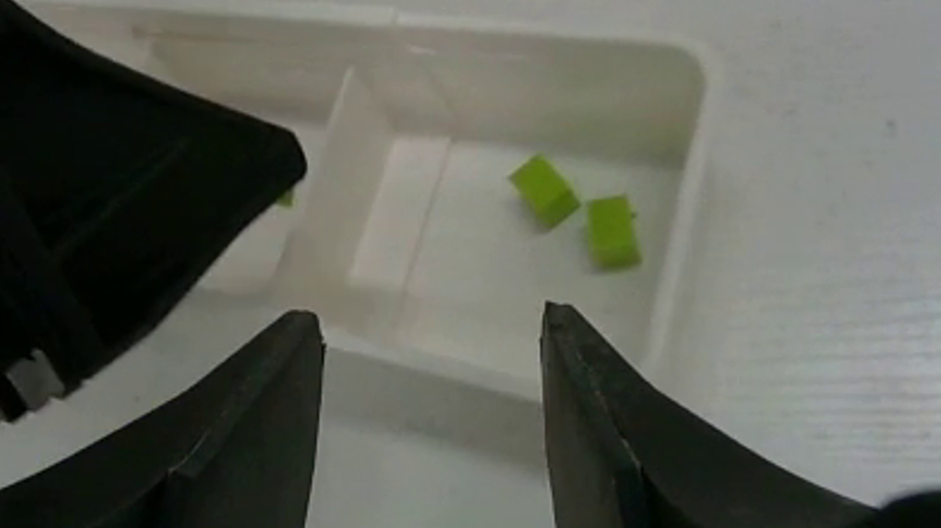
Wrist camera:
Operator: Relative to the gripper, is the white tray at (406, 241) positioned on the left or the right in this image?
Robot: Left.
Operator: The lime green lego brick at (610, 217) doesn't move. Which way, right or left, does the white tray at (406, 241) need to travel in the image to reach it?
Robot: Right.
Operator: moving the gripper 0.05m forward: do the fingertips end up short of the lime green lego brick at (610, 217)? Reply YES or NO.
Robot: YES.
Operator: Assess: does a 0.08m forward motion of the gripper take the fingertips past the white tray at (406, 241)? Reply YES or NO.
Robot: NO.
